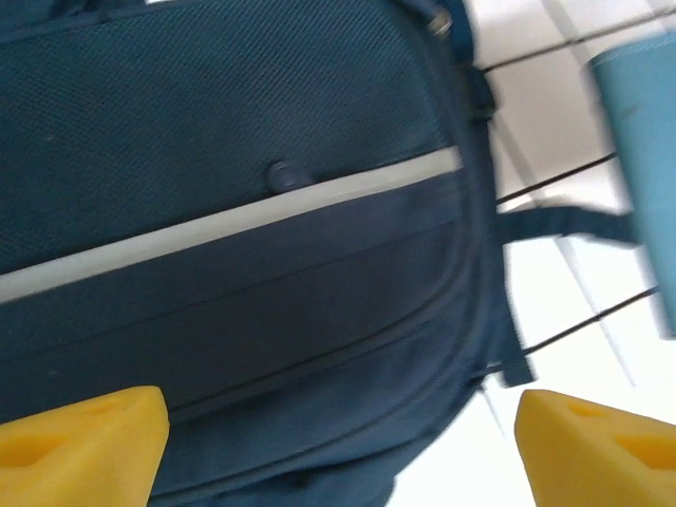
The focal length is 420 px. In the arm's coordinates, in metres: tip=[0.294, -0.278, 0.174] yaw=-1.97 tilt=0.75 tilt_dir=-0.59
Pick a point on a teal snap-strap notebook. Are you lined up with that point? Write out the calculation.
Teal snap-strap notebook: pixel (635, 74)
Where the gripper would land if lowered vertically: (311, 393)
Offset right in the picture ≈ 0.107 m
Offset up in the picture ≈ 0.108 m
Picture right, in the arm's axes = (cos(yaw), sin(yaw)) = (cos(-1.97), sin(-1.97)) = (-0.389, -0.921)
Picture up, in the arm's axes = (-sin(yaw), cos(yaw)) = (0.921, -0.389)
Move = offset right · picture right + offset up · picture up = 0.107 · (-0.389, -0.921) + 0.108 · (0.921, -0.389) = (0.058, -0.141) m
Target = tip + move = (0.294, -0.278) + (0.058, -0.141) = (0.352, -0.419) m
Length of the move = √(0.058² + (-0.141)²) = 0.152 m
Lined up (within 0.02 m)? 0.152 ≥ 0.02, so no
